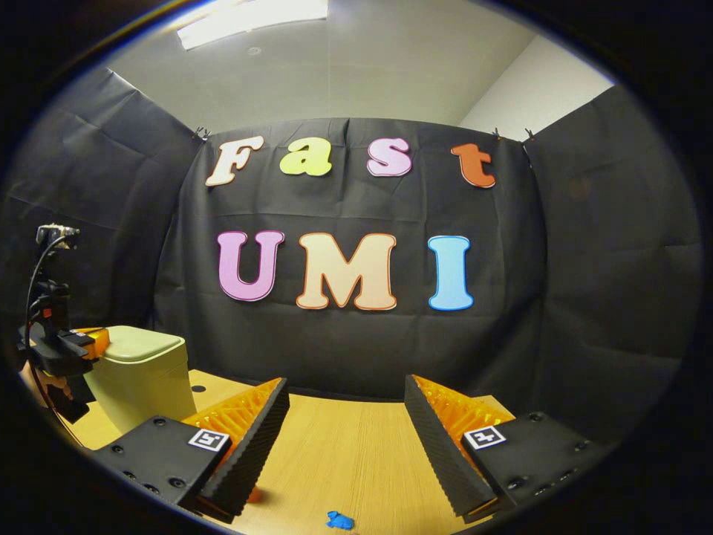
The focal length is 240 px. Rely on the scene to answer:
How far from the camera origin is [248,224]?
95.4 centimetres

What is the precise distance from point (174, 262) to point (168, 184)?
20.62 inches

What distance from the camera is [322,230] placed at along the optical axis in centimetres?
92.2

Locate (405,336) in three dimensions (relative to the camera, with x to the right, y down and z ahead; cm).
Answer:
(17.4, 26.4, 80.1)

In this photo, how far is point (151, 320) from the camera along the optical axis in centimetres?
87.8

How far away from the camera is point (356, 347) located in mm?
807

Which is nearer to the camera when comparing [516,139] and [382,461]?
[382,461]

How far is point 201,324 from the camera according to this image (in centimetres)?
86.8

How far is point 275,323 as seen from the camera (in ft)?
2.778

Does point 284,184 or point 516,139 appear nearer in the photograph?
point 284,184

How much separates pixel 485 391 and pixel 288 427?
0.741 metres

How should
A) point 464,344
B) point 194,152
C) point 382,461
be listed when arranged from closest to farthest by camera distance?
point 382,461
point 464,344
point 194,152

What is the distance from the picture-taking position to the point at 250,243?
93.1 centimetres

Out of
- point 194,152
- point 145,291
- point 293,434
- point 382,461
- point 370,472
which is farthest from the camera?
point 194,152

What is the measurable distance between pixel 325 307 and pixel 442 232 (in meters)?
0.540

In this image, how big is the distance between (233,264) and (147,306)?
58.6cm

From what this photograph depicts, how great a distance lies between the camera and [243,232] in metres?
0.946

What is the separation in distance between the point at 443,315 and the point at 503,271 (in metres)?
0.321

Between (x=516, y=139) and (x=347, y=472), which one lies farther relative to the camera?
(x=516, y=139)

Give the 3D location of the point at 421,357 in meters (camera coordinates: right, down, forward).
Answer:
(0.233, 0.350, 0.780)

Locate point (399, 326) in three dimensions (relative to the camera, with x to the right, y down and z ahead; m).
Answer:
(0.152, 0.226, 0.810)

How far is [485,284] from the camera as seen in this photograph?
0.824 metres

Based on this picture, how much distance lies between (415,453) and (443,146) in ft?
4.443
